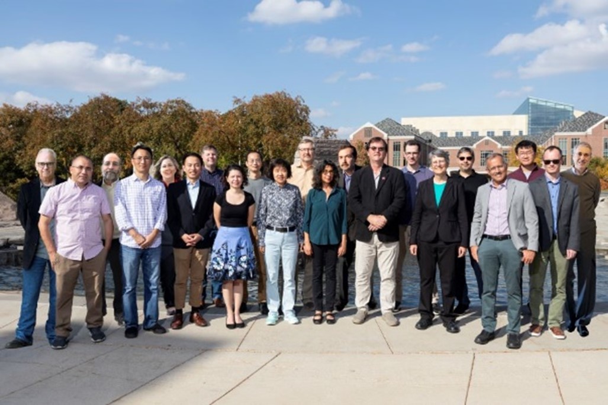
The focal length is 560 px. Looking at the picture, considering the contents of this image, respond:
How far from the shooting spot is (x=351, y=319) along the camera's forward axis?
6527mm

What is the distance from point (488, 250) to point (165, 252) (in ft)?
11.8

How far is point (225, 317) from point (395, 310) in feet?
6.88

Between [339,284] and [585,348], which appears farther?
[339,284]

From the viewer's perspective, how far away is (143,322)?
6188mm

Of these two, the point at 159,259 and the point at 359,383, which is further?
the point at 159,259

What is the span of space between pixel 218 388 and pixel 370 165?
10.3 ft

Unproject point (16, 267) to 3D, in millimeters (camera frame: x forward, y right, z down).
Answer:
(13508, -6963, 1579)

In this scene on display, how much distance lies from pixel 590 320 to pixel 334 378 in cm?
323

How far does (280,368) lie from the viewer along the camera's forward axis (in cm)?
493

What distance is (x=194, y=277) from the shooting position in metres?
6.31

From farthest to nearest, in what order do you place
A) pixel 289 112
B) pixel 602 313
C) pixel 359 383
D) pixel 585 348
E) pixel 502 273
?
1. pixel 289 112
2. pixel 502 273
3. pixel 602 313
4. pixel 585 348
5. pixel 359 383

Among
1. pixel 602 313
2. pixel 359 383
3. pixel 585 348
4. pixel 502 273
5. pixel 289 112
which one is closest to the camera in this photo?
pixel 359 383

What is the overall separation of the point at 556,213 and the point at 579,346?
4.40 ft

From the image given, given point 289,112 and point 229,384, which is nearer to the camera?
point 229,384

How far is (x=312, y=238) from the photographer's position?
6.34m

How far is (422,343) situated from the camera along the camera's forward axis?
5609mm

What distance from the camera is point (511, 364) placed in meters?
4.98

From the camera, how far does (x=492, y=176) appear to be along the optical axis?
578cm

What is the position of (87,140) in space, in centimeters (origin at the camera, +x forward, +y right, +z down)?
(4219, -1637, -471)

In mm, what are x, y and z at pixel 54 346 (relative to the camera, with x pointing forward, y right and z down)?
(5500, -2461, 1426)

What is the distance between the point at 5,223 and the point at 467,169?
816 inches

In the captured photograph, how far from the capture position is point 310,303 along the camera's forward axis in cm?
701
